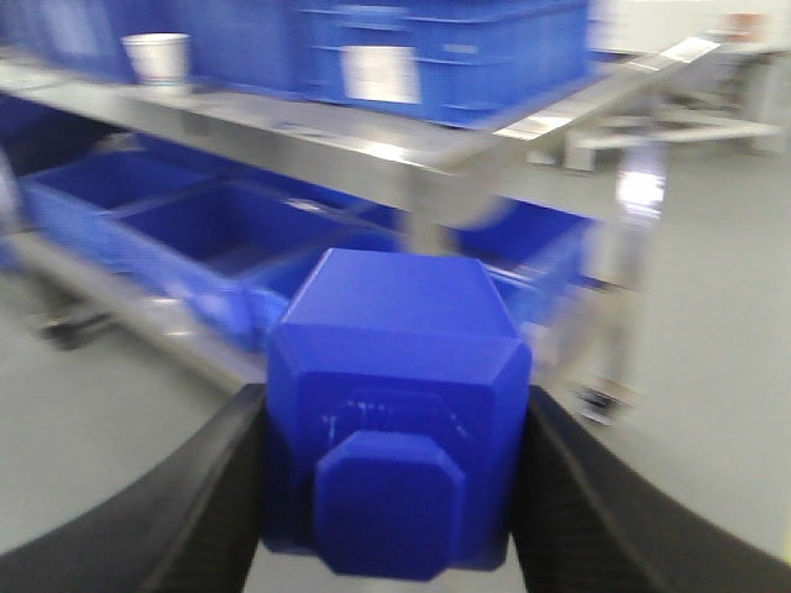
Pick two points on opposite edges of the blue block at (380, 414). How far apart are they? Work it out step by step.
True size ≈ 4.4 cm
Edges: (267, 406), (521, 426)
Size in pixels = √((521 - 267)² + (426 - 406)²) = 255 px
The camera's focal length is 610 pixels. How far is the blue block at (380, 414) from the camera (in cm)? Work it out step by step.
Distance = focal length · true size / size in pixels = 610 · 4.4 / 255 = 10.5 cm
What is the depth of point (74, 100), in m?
1.142
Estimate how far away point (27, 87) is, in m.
1.260
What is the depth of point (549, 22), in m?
0.884
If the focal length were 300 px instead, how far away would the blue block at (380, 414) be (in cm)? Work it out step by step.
Distance = focal length · true size / size in pixels = 300 · 4.4 / 255 = 5.2 cm
